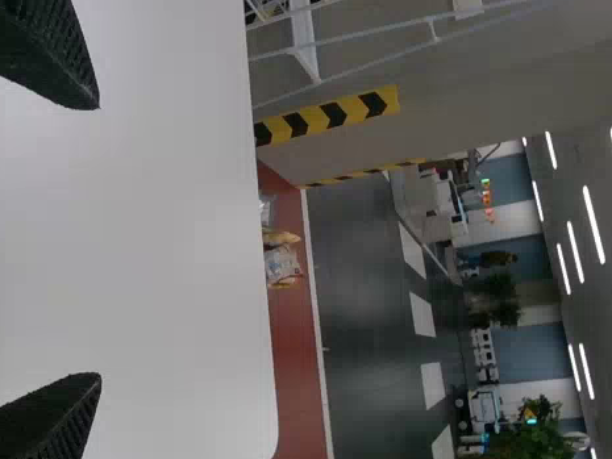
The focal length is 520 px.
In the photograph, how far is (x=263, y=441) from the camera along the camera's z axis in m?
0.519

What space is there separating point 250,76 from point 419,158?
1.066m

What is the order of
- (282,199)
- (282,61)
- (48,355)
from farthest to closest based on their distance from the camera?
(282,199), (282,61), (48,355)

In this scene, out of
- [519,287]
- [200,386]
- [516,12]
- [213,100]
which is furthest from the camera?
[519,287]

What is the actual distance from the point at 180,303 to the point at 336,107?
2.091 metres

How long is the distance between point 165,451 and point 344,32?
2.387 meters

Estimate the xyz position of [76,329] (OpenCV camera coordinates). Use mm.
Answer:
(-145, 64, 327)

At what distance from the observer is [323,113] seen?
96.13 inches

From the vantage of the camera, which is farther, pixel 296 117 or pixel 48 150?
pixel 296 117

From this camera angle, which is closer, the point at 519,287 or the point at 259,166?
the point at 259,166

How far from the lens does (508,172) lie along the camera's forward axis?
10.948 m

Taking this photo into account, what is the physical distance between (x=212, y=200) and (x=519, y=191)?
37.142 feet

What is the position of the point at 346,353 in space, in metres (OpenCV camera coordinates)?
(0.296, 0.903, 3.763)

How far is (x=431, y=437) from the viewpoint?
6.235 metres

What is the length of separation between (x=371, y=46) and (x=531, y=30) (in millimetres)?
662

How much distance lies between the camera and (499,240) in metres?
10.863

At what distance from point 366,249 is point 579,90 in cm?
283.4

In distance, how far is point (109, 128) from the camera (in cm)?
40.0

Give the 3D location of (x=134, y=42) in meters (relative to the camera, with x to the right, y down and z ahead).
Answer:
(-0.150, -0.164, 0.455)

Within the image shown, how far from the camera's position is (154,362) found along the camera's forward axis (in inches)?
15.38

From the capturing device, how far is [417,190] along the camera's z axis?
23.507 ft

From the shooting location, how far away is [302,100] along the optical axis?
8.111ft

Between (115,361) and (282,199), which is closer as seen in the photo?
(115,361)
